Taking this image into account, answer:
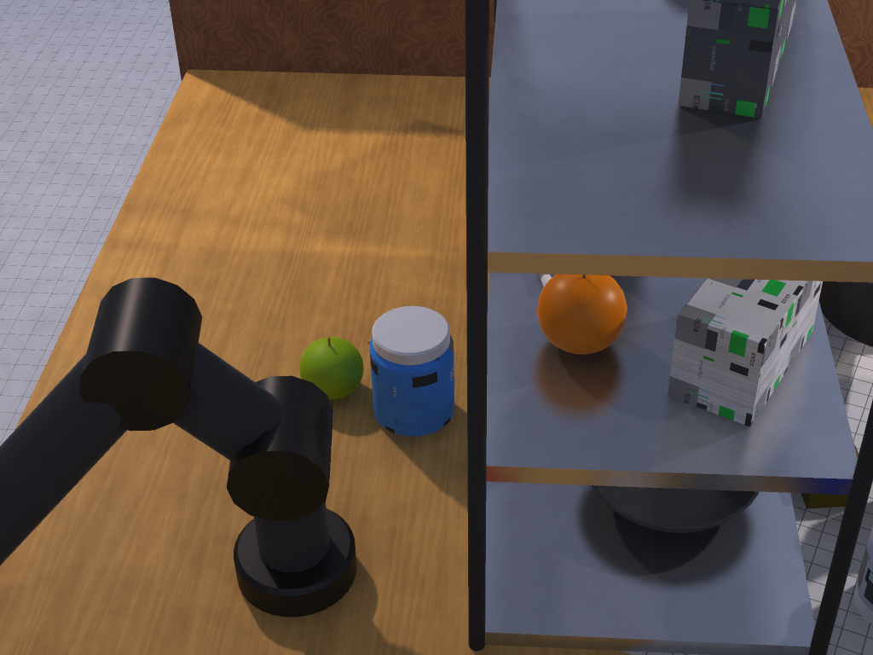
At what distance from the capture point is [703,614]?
1.10m

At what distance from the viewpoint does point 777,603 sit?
110.3 centimetres

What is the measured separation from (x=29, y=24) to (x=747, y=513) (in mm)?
2710

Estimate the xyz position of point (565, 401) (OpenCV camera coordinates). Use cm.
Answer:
(9.8, 5.6, 101.7)

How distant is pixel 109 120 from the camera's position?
299.5cm

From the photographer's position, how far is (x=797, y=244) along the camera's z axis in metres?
0.84

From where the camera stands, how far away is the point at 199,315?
1.03 metres

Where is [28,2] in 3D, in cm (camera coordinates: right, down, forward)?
(-105.7, -84.2, 346.9)

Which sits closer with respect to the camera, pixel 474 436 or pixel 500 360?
pixel 474 436

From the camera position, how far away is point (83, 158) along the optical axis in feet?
9.43

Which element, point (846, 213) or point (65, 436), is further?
point (65, 436)

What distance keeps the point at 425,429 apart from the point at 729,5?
522mm

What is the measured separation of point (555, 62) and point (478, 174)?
0.27 m

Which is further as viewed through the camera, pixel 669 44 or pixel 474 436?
pixel 669 44

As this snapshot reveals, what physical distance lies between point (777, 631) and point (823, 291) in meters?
0.45

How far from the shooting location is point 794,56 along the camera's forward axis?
3.395ft

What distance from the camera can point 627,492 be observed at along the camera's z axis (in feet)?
3.93
